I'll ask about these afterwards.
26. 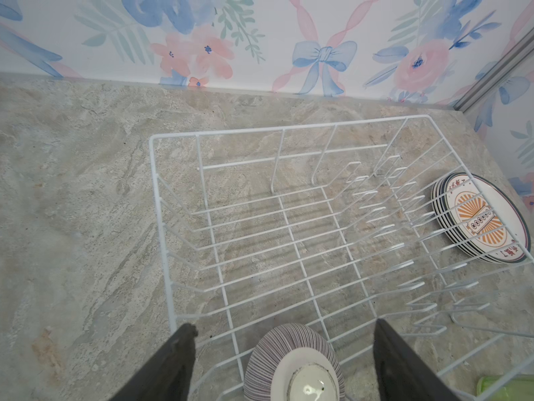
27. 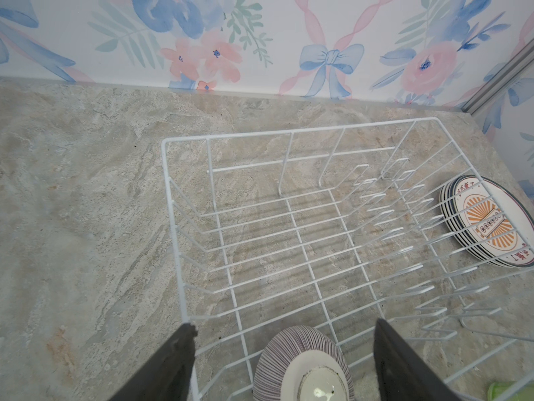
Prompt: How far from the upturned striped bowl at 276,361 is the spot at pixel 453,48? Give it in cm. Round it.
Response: approx 70 centimetres

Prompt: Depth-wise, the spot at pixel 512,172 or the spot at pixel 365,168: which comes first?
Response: The spot at pixel 365,168, by the look of it.

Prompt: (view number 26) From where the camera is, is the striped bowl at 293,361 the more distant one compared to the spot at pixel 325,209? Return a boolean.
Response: false

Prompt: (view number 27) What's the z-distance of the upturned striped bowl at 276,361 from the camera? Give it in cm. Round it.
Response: Roughly 23 centimetres from the viewpoint.

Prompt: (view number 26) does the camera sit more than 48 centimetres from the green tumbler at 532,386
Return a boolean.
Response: false

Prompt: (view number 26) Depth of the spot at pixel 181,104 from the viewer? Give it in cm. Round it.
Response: 44 centimetres.

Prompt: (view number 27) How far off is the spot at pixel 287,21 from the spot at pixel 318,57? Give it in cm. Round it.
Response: Best guess: 10 centimetres.

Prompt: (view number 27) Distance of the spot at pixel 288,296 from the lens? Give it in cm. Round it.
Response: That's 31 centimetres.

